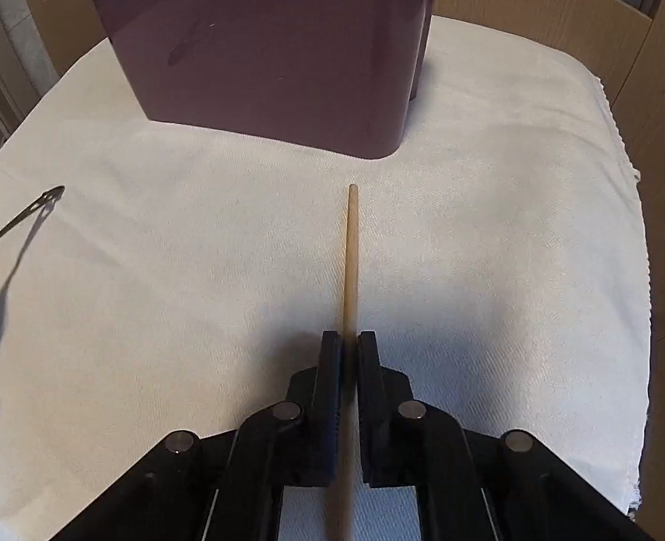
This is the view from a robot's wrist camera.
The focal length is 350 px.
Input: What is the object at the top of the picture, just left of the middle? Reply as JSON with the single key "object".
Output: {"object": "maroon container"}
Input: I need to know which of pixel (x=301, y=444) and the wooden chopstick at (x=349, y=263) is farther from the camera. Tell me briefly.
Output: The wooden chopstick at (x=349, y=263).
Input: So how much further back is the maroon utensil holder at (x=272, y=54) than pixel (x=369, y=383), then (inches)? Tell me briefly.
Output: Around 1.4 inches deeper.
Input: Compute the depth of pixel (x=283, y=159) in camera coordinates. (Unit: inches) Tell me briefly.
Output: About 6.8 inches from the camera.
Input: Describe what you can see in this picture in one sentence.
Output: My black gripper holds a thin wooden stick over a surface covered with pale cloth, with a maroon container ahead and a thin dark object with a hole near its tip at the left edge.
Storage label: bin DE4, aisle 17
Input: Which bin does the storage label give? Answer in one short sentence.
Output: The label gives bin DE4.
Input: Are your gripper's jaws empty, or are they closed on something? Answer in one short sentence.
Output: They are closed on something.
